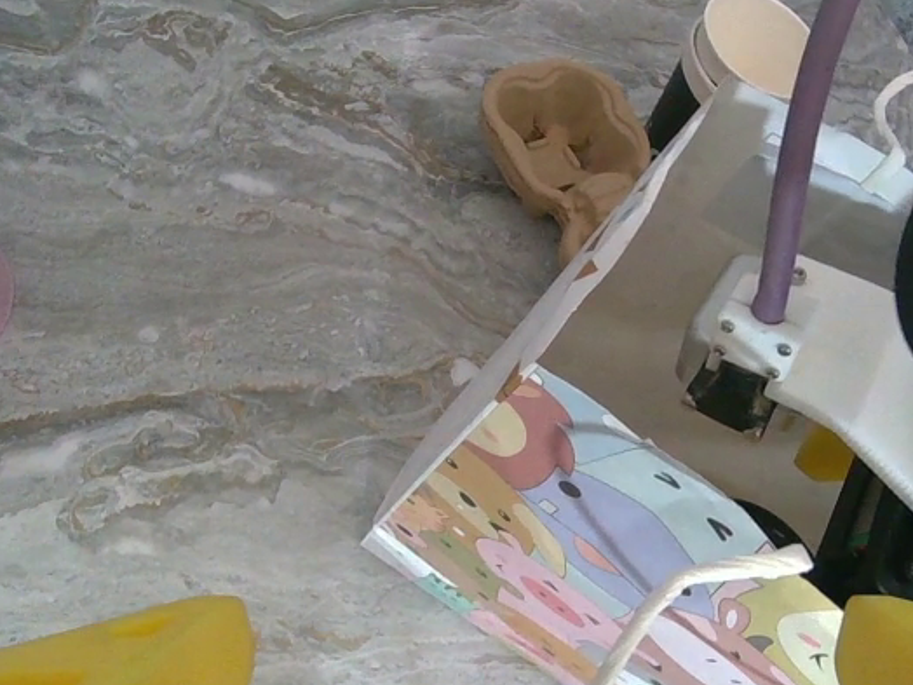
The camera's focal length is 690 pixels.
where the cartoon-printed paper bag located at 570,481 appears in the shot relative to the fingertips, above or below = above
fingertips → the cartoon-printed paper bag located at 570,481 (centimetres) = 7.4
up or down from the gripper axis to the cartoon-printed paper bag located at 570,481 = down
